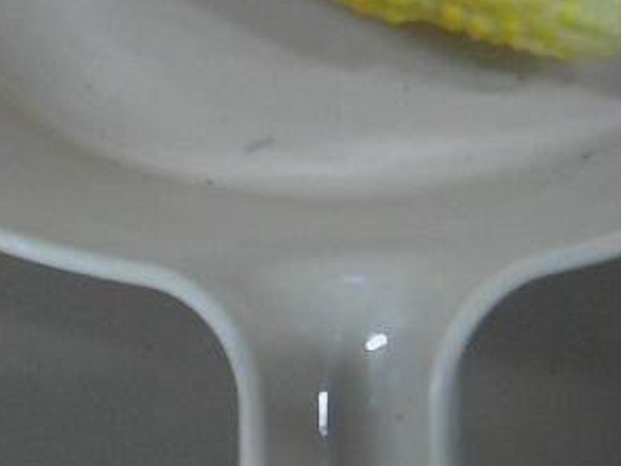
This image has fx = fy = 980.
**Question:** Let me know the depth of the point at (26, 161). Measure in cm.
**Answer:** About 18.1cm from the camera.

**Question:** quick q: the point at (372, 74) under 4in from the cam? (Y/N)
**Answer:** N

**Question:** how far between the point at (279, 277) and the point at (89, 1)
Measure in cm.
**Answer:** ~8.1cm

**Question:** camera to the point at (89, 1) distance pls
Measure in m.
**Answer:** Approximately 0.193m.

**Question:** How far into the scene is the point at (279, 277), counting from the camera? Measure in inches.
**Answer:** Around 5.6in.

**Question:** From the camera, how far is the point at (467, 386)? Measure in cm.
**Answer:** 22.1cm or so.

